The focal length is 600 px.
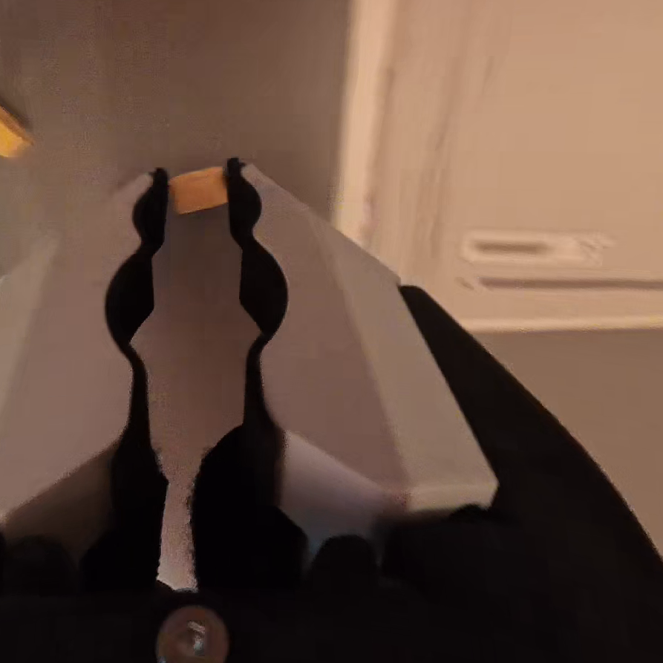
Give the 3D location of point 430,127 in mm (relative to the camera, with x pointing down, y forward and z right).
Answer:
(-59, 172, 27)

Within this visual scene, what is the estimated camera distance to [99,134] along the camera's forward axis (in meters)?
0.15

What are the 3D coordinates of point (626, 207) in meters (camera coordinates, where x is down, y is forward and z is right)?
(-0.040, 0.199, 0.086)

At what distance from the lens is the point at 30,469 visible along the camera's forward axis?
0.07 m

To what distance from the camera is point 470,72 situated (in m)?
0.17

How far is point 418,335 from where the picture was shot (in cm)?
9.2

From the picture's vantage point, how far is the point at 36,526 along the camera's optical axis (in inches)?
2.47

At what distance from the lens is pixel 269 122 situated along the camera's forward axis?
16.2 cm

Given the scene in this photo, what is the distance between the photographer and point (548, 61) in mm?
167

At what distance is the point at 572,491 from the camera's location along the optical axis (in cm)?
7.7

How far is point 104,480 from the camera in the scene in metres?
0.07

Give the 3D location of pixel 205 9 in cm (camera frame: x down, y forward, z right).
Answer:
(-8.3, 14.1, -3.2)
